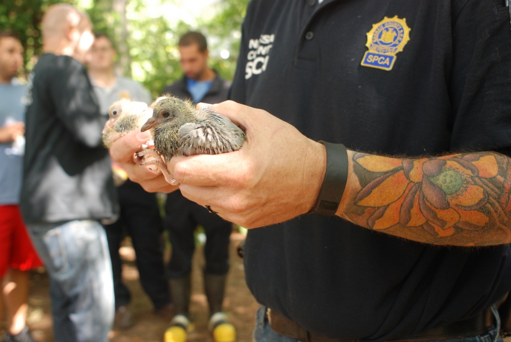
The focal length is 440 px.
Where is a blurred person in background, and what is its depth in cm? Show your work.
Position in the image: (68, 179)
Edges: (56, 6), (81, 341)
Size in the image = sqrt((81 - 56)**2 + (341 - 6)**2) = 336 px
Physical size ~ 147.9 cm
Distance = focal length * physical size / size in the image = 440 * 147.9 / 336 = 193.7 cm
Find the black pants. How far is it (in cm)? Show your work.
Position in the image: (142, 244)
Edges: (131, 182), (154, 306)
Size in the image = sqrt((154 - 131)**2 + (306 - 182)**2) = 126 px
Physical size ~ 83.8 cm
Distance = focal length * physical size / size in the image = 440 * 83.8 / 126 = 292.6 cm
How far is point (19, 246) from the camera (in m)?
2.492
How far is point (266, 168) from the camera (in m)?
0.785
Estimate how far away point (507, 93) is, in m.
0.813
